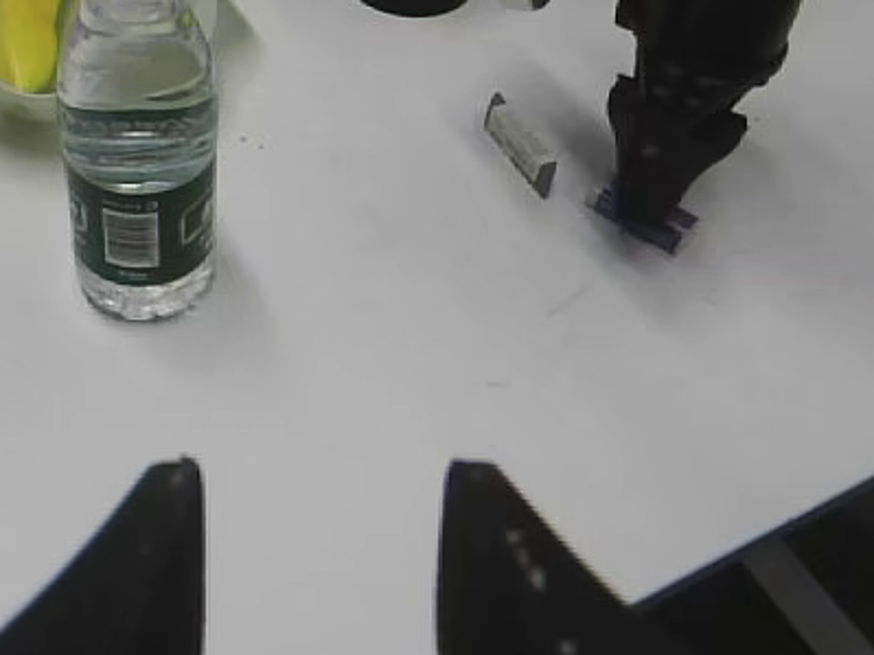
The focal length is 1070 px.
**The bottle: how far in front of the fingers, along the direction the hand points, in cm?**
26.5

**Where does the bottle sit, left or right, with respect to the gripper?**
left

